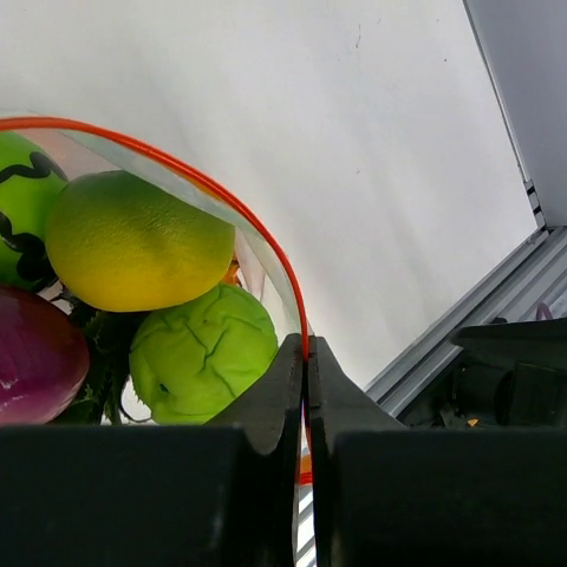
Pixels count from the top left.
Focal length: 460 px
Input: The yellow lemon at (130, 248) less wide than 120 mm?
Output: yes
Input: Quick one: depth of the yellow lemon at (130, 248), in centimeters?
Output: Estimated at 17.0 cm.
